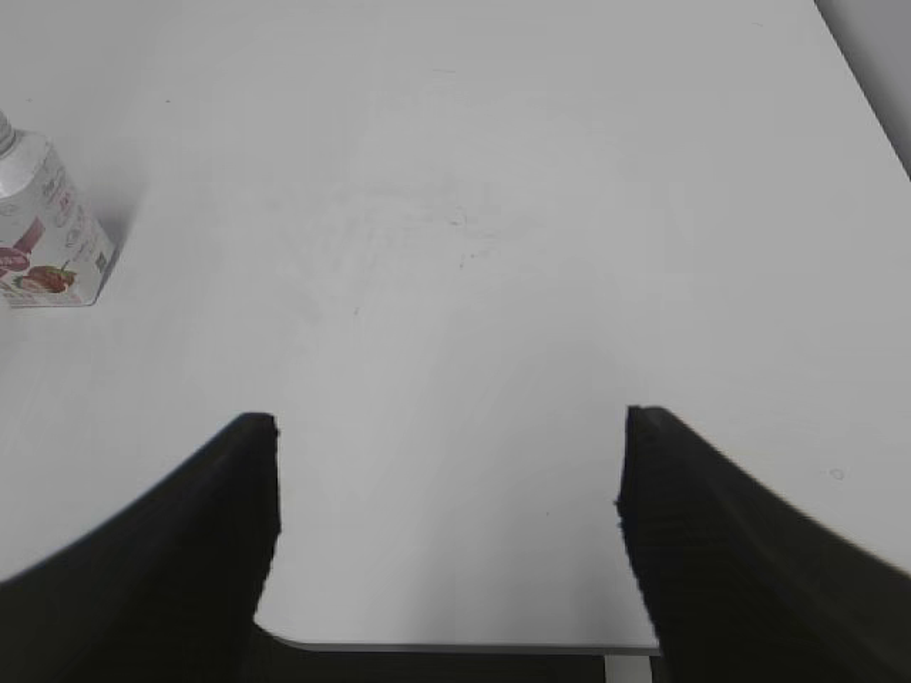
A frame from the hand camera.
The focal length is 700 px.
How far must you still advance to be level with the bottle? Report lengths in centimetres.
29.3 centimeters
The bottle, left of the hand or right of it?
left
